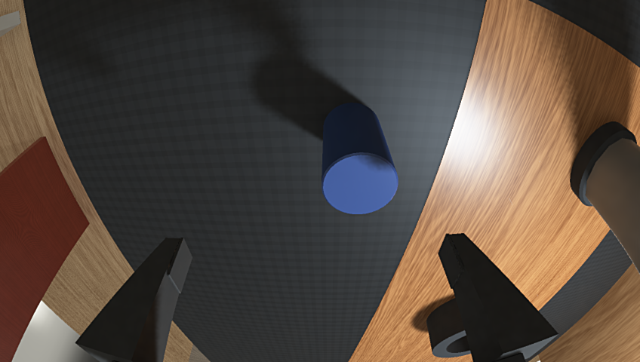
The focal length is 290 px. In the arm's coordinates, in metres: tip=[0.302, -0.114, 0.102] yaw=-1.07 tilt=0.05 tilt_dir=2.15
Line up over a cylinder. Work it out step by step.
Cylinder: at (356, 161)
Spot straight below the gripper: (320, 129)
Offset right in the picture ≈ 0.018 m
Offset up in the picture ≈ 0.016 m (measured in the arm's xy plane; from this camera angle, the point appears below the landing spot)
Picture right, in the arm's axes = (cos(yaw), sin(yaw)) = (cos(-1.07), sin(-1.07)) = (0.480, -0.877)
Picture up, in the arm's axes = (-sin(yaw), cos(yaw)) = (0.877, 0.480)
Move = offset right · picture right + offset up · picture up = 0.018 · (0.480, -0.877) + 0.016 · (0.877, 0.480) = (0.023, -0.008) m
Target = tip + move = (0.302, -0.114) + (0.023, -0.008) = (0.325, -0.122) m
Distance to move = √(0.023² + (-0.008)²) = 0.024 m
Lined up before the move (within 0.02 m)? 0.024 ≥ 0.02, so no
